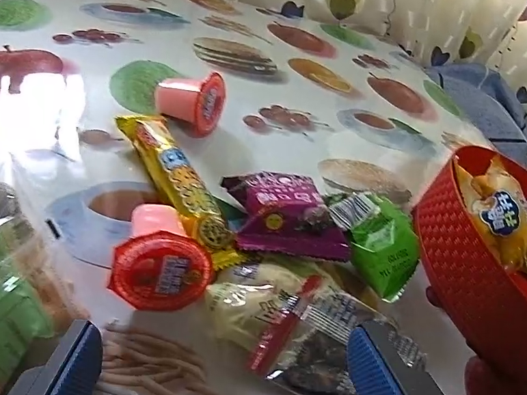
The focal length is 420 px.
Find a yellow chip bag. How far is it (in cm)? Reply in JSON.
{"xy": [180, 184], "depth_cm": 22.9}
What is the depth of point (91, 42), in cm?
37.0
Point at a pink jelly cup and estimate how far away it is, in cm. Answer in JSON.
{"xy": [195, 101], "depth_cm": 28.1}
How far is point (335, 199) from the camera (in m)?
0.26
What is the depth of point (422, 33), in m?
0.70
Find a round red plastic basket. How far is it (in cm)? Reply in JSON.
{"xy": [491, 305], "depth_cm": 21.8}
